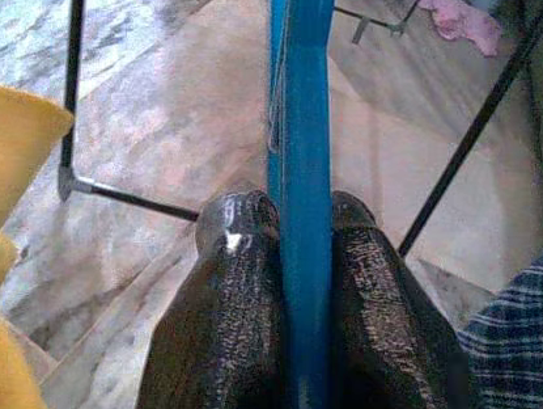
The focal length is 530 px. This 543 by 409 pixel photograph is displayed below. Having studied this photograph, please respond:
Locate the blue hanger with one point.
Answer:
(301, 88)

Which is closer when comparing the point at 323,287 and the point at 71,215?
the point at 323,287

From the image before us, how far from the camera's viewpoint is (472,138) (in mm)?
790

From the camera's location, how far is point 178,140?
0.951 metres

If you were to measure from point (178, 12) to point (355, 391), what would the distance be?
1.145 meters

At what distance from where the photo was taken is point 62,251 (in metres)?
0.807

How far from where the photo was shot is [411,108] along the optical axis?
1.126 metres

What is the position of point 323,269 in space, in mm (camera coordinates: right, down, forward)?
(7, 8, 69)

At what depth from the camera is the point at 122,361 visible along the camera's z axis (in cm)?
75.4

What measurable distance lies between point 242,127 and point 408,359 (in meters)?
0.956

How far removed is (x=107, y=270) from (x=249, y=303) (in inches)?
31.09

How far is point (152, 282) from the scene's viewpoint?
0.818m

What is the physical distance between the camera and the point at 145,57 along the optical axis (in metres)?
1.026

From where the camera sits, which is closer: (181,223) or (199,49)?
(181,223)

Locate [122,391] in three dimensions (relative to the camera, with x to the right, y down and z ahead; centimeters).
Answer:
(-20.8, 26.1, 73.6)

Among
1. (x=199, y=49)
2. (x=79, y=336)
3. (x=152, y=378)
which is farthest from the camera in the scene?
(x=199, y=49)

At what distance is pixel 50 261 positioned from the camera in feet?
2.610

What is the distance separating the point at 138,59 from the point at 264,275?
3.359ft
